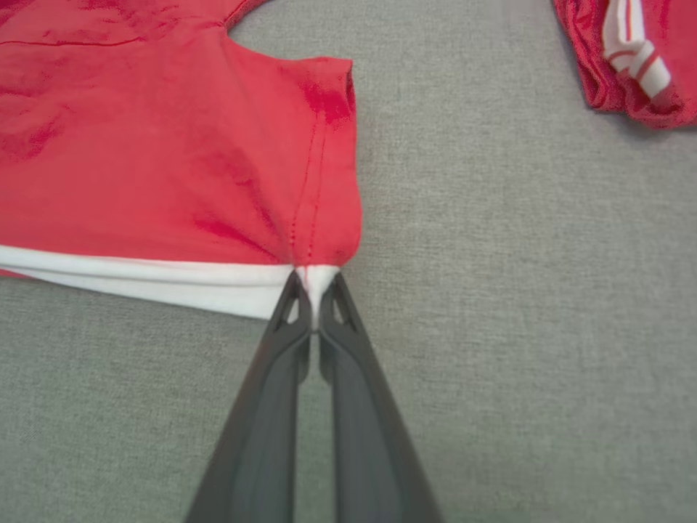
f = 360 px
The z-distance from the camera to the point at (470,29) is 21.5 cm.
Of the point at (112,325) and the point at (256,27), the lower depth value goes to the point at (112,325).
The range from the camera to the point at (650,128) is 18.9 cm.
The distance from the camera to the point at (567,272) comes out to 16.4 cm.
